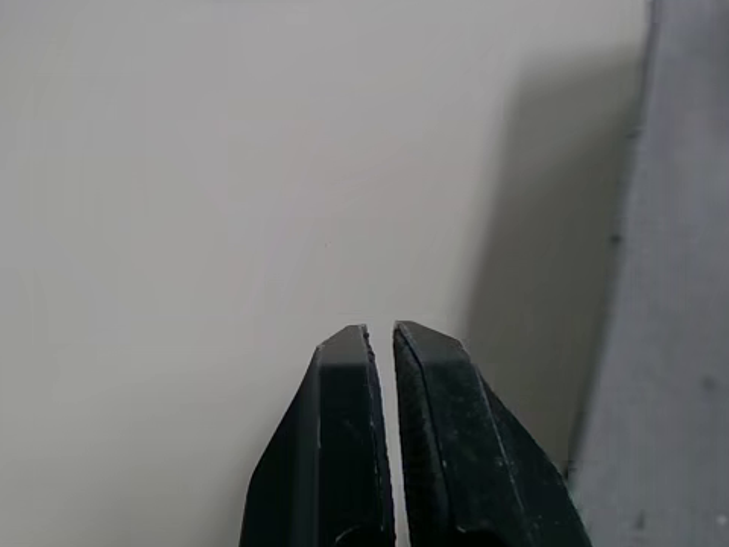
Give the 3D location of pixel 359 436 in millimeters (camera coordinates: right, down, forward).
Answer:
(-1, 19, 67)

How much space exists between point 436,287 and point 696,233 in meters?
0.05

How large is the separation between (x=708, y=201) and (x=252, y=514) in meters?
0.12

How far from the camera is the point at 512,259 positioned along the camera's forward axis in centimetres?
13.7

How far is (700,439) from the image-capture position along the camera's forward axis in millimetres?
110

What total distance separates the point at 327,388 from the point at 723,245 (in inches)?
3.76

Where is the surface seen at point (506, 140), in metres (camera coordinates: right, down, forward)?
(0.035, -0.033, 0.153)

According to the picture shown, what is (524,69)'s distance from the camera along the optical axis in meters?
0.16

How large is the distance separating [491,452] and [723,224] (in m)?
0.09

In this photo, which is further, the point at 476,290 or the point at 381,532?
the point at 476,290

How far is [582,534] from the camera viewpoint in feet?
0.20

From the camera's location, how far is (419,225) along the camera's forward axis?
15.0 centimetres

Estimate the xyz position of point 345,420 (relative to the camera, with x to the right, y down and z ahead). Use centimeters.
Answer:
(-0.2, 1.7, 7.0)

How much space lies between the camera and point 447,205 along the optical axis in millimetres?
150

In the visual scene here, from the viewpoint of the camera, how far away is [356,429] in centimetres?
6.8

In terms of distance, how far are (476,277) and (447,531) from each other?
84mm

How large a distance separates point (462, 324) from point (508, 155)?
1.79 inches

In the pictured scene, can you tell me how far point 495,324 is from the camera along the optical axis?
0.13m

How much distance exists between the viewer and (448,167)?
155mm
